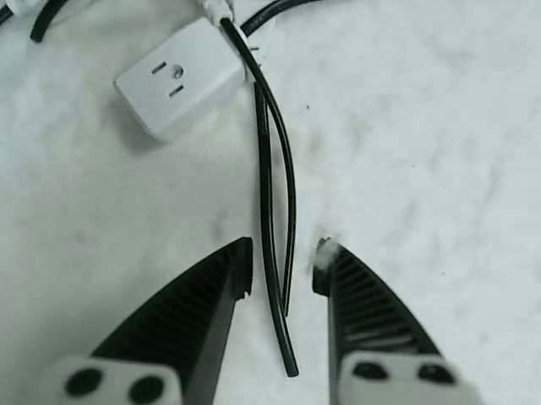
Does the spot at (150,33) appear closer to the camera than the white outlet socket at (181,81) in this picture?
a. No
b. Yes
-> a. No
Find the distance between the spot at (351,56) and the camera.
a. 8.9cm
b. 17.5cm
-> b. 17.5cm
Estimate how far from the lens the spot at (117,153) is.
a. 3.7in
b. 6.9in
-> b. 6.9in
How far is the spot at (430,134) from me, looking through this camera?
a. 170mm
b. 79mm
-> a. 170mm
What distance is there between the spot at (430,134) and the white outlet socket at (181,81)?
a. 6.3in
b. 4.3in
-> b. 4.3in
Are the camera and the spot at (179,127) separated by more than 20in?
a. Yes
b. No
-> b. No
